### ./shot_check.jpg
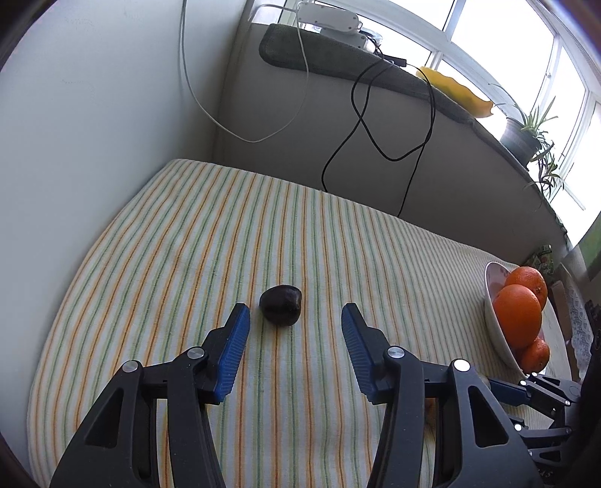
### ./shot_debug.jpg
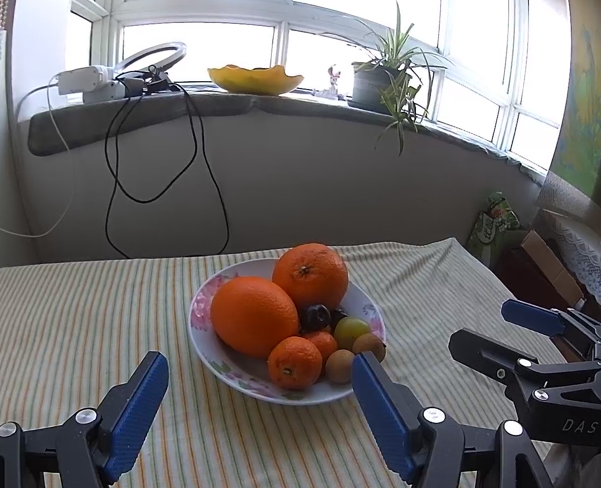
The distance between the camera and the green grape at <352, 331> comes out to 239 millimetres.
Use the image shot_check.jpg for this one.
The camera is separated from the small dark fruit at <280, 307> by 128 millimetres.
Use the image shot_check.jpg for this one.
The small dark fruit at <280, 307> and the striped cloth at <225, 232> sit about 77 millimetres from each other.
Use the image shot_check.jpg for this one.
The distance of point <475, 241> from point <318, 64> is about 641 millimetres.
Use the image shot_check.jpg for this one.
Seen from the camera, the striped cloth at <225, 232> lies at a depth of 170 millimetres.
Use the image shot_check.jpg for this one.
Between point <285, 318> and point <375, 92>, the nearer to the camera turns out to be point <285, 318>.
